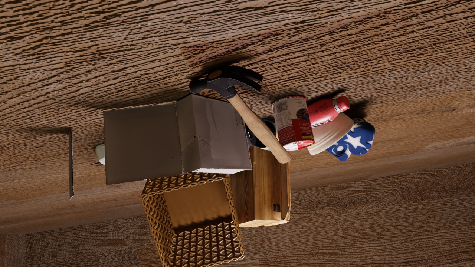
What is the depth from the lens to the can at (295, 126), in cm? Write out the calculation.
Opposite edges: (286, 96), (297, 150)
True size parallel to the image plane ≈ 13.6 cm
Size in the image = √((297 - 286)² + (150 - 96)²) = 55 px
Focal length ≈ 340 px
Distance = focal length · true size / size in the image = 340 · 13.6 / 55 = 84.1 cm
